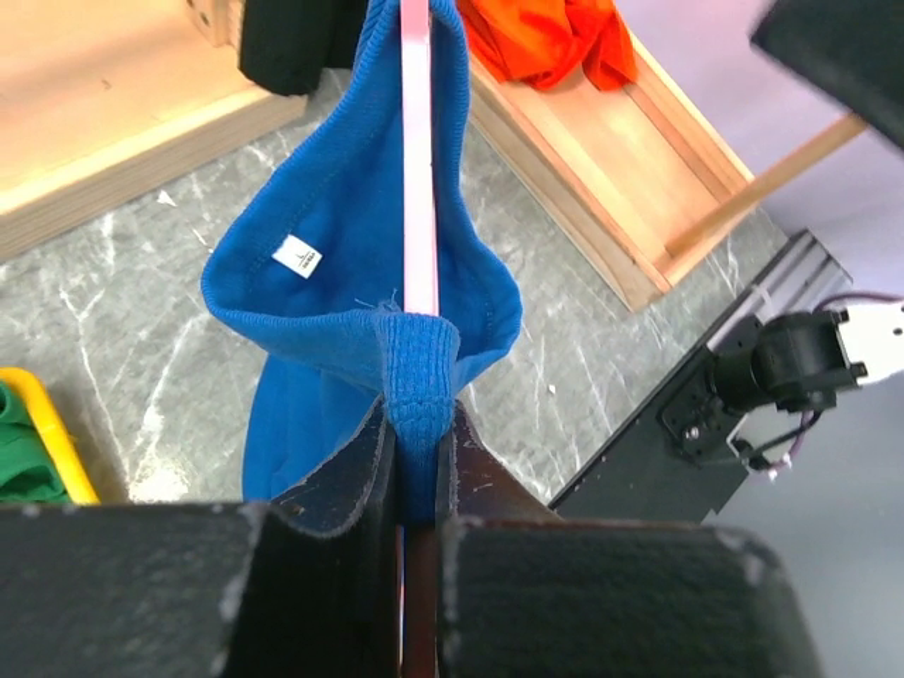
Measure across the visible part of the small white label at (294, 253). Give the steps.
Actual size: about 1.5 cm
Endpoints: (281, 245), (315, 268)
Size in the image = sqrt((315 - 281)^2 + (268 - 245)^2) = 41 px
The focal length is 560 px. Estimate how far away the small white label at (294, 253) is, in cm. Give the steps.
Depth = focal length * actual size / size in the image = 560 * 1.5 / 41 = 20.5 cm
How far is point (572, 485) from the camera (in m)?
0.510
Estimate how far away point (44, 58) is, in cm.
46.3
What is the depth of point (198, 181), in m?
0.480
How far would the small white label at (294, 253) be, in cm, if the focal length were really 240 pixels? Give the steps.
Depth = focal length * actual size / size in the image = 240 * 1.5 / 41 = 8.8 cm
